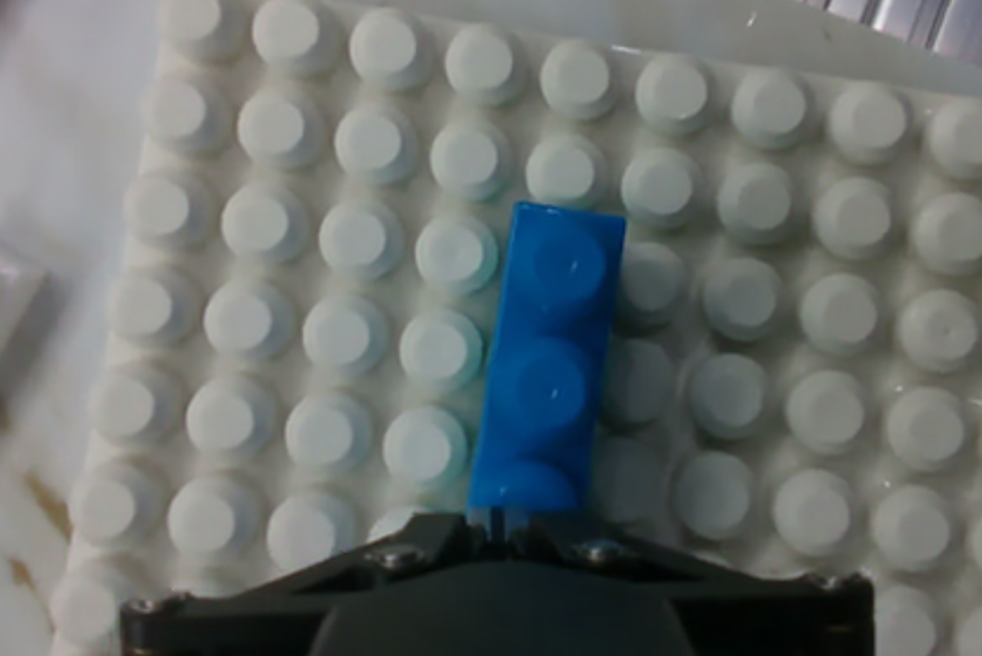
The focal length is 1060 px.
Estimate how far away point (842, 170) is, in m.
0.349
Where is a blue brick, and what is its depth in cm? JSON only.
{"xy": [546, 367], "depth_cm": 27.4}
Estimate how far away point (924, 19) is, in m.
0.389
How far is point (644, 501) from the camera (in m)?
0.342
